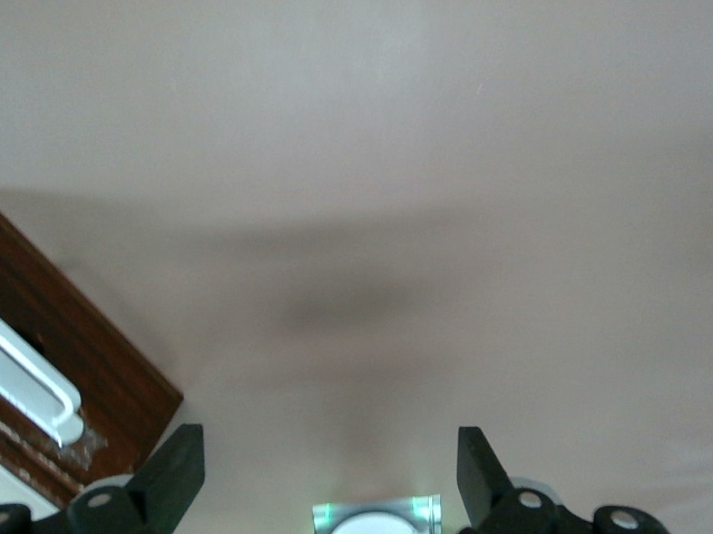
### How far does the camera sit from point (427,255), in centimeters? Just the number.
54.5

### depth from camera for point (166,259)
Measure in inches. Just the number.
21.1

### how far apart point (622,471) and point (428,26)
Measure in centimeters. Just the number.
71.0

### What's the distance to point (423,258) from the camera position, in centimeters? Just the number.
54.6

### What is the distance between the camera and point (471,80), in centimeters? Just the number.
47.3

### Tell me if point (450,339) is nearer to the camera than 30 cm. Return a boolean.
false

